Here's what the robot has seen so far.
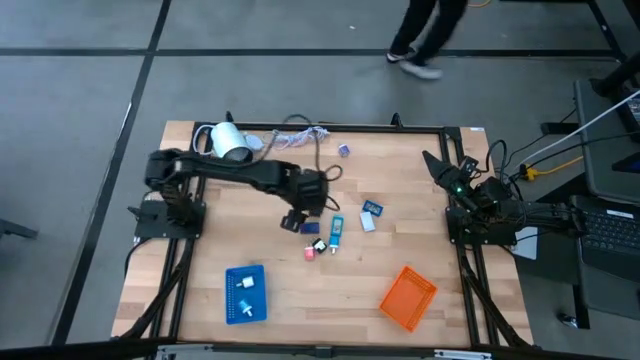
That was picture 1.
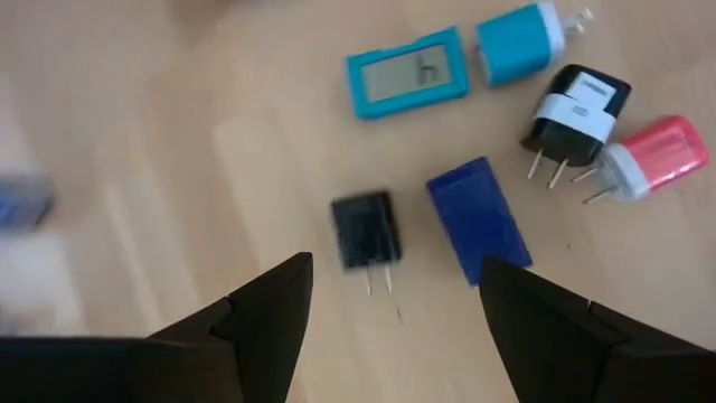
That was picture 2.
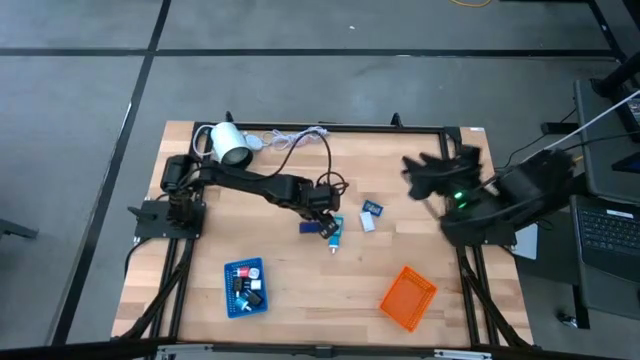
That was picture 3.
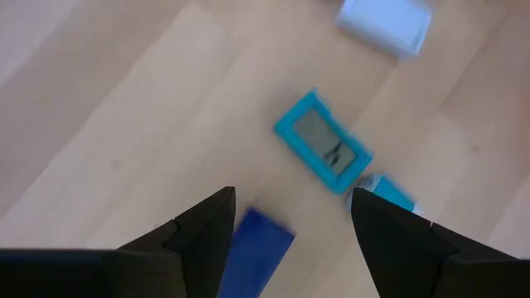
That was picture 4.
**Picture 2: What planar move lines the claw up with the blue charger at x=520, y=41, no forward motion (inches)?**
right by 2.6 in and up by 2.8 in

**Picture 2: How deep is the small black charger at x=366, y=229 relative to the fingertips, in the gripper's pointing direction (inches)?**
approximately 2.9 in

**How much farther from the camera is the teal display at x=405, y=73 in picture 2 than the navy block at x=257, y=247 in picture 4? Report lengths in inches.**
1.3 in

